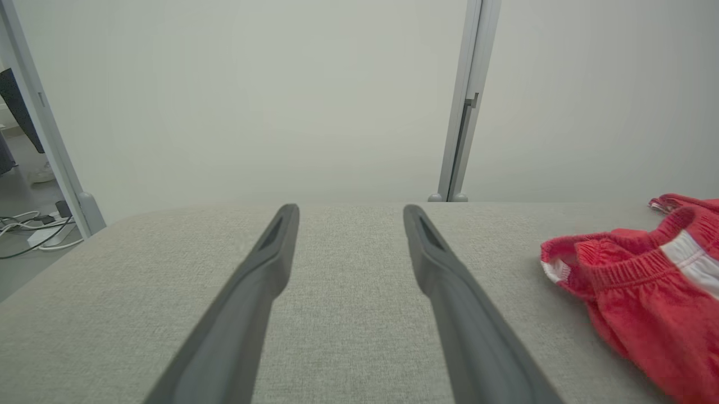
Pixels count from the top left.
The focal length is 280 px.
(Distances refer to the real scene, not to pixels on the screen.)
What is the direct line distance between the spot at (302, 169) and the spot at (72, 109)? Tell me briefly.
Roughly 22.5 in.
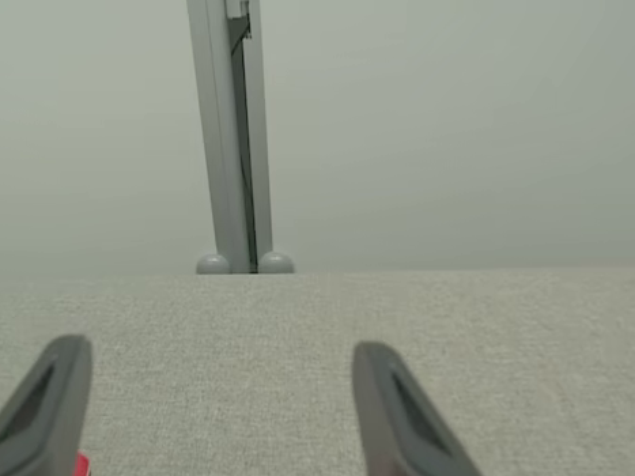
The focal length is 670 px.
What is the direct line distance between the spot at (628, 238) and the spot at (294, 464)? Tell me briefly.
Roughly 22.1 in.
